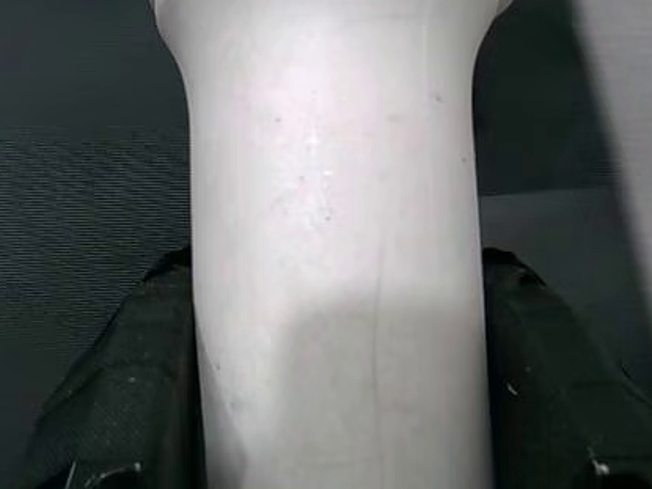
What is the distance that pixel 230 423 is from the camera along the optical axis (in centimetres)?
7.0

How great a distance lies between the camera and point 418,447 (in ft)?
0.23

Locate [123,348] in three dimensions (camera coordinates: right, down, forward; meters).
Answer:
(-0.022, 0.011, 0.069)

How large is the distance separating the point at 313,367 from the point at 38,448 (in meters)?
0.03

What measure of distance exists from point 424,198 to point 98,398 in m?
0.04

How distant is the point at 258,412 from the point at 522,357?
0.03m

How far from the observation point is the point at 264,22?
0.217ft

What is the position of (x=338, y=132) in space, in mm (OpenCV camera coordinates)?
(1, -12, 67)

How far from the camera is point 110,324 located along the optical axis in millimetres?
73

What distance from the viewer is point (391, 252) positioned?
0.07 metres

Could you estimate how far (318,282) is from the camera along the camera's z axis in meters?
0.07

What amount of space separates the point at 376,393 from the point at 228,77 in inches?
1.51

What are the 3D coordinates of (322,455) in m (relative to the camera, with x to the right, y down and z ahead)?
(0.000, 0.022, 0.067)

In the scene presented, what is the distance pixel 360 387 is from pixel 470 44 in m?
0.04

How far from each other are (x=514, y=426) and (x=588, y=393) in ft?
0.03

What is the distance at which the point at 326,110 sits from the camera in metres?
0.07

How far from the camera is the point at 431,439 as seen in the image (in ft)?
0.23

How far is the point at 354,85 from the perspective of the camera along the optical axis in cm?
6.7
